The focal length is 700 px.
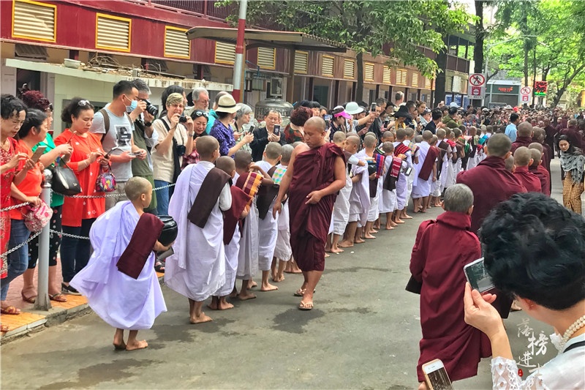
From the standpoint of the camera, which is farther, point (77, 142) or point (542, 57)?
point (542, 57)

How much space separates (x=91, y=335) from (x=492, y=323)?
14.5ft

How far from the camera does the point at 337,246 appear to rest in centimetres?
1040

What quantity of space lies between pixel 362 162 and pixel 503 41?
41.4 m

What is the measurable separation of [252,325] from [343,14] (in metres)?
13.9

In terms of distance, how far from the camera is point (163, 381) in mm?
5098

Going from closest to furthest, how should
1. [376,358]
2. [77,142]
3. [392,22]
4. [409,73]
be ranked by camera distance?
1. [376,358]
2. [77,142]
3. [392,22]
4. [409,73]

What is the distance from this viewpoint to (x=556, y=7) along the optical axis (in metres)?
43.8

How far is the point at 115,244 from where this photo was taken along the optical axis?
221 inches

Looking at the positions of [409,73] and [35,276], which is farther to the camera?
[409,73]

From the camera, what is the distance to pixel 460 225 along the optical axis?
16.1 feet

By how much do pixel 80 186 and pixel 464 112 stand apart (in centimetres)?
2241

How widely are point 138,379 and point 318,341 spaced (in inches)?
67.6

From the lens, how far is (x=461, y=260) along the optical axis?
4840 millimetres

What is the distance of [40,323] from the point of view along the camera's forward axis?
238 inches

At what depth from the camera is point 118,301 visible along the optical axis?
5.60 meters

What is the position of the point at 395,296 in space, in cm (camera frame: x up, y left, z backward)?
(-114, -116, -778)

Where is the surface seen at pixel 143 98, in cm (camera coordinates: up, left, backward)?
(108, 167, -781)

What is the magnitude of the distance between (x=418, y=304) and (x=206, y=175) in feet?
8.89

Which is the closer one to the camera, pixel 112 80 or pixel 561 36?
pixel 112 80

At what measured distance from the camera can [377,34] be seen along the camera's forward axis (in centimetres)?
1839

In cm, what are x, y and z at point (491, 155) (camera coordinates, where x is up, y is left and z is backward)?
(37, -186, -652)

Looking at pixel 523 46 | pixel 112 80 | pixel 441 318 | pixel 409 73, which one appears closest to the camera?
pixel 441 318
